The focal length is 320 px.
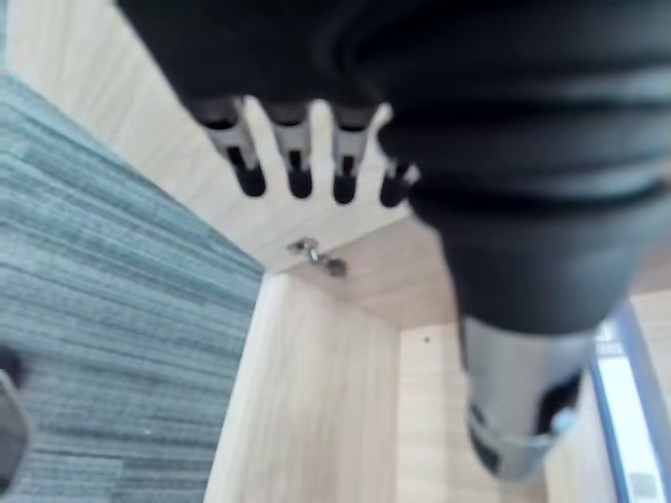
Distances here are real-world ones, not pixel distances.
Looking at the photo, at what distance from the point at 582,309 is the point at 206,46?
85 mm

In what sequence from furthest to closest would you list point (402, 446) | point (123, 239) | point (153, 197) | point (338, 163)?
1. point (402, 446)
2. point (153, 197)
3. point (123, 239)
4. point (338, 163)

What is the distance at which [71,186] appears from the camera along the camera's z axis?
0.428m

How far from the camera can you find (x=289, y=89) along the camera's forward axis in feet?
0.229

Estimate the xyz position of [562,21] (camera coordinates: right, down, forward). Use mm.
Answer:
(26, -28, 37)

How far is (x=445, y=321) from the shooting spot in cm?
66.1

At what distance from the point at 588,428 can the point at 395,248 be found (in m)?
0.270

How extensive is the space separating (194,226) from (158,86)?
0.251m

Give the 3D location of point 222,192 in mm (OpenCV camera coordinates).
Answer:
(-160, -90, 425)

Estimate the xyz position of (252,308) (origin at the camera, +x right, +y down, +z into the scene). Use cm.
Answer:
(-16.3, 8.7, 57.0)

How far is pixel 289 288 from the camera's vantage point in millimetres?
552

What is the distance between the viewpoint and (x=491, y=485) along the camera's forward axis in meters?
0.508

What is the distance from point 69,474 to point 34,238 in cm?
27.8

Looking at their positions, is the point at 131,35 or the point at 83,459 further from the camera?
the point at 83,459

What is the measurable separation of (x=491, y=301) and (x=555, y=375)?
0.98 inches

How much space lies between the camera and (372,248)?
1.457 ft

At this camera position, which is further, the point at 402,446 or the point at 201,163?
the point at 402,446

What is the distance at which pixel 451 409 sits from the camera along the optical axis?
59.8 cm

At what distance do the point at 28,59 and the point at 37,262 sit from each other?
0.748 feet

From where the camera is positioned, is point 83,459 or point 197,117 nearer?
point 197,117

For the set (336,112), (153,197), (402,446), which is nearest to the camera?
(336,112)

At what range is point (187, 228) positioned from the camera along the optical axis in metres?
0.524

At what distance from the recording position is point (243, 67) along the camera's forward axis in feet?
0.215
